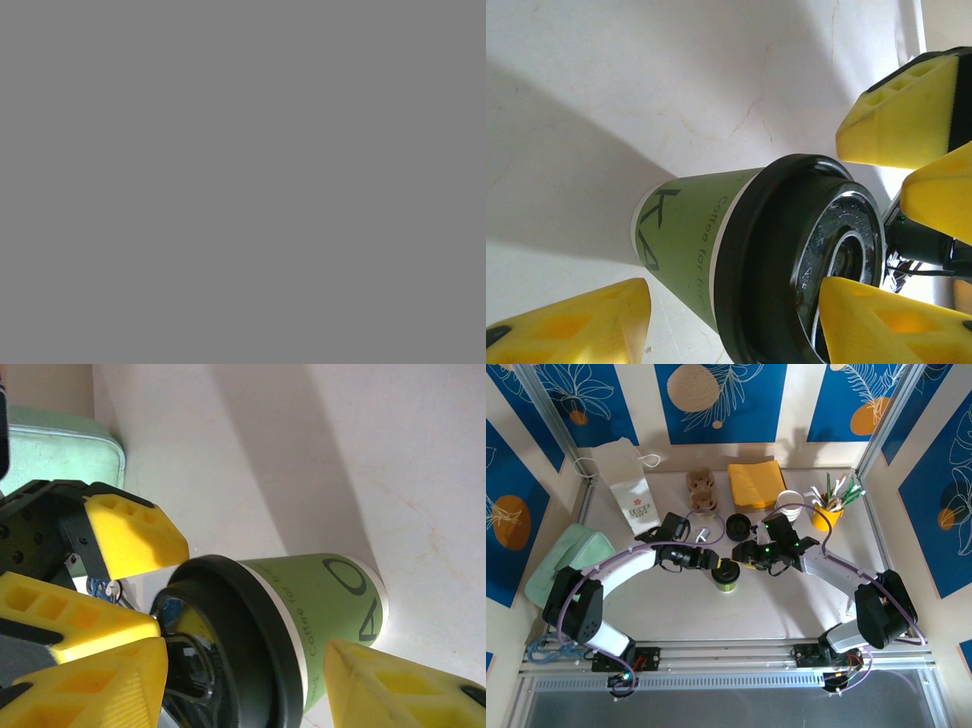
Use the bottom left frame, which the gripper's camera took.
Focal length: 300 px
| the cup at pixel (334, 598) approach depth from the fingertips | 0.042 m |
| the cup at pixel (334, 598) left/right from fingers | right by 0.040 m |
